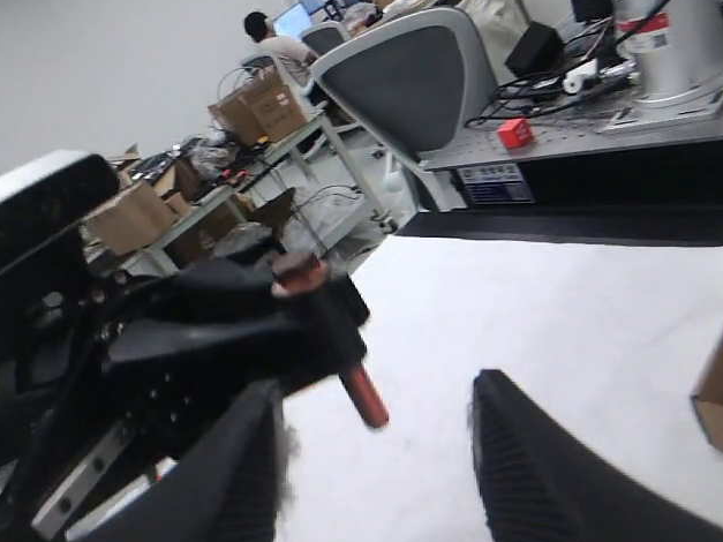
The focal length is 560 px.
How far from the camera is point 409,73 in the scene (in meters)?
1.144

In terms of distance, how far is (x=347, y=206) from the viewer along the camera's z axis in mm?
2356

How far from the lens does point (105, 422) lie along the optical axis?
213 millimetres

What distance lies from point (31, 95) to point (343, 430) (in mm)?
3220

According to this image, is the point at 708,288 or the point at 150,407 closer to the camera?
the point at 150,407

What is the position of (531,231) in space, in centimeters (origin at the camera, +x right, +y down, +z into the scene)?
(20.5, -4.8, 68.2)

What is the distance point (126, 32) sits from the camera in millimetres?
3154

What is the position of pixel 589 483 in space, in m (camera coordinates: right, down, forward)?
(0.031, 0.029, 0.078)

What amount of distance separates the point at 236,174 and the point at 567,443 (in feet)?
7.166

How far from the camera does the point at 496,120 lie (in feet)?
2.779

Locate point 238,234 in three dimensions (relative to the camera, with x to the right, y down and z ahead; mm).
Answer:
(-529, -156, 2427)

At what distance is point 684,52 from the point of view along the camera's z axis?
0.565 m

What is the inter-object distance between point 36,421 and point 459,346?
42.9 centimetres

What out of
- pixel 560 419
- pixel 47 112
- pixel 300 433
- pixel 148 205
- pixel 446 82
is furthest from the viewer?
pixel 47 112

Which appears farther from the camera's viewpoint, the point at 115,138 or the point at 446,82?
the point at 115,138

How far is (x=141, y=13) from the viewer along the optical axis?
3164 mm

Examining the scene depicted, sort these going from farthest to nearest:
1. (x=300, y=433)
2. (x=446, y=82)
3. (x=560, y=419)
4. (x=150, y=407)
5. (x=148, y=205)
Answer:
(x=148, y=205)
(x=446, y=82)
(x=300, y=433)
(x=560, y=419)
(x=150, y=407)

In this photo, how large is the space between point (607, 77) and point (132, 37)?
10.304 feet

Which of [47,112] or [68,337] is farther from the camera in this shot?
[47,112]

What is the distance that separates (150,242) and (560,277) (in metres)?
1.701

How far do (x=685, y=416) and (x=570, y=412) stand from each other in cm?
8.0

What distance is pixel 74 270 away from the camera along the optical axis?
24.9 cm

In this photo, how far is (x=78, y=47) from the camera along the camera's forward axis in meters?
3.080
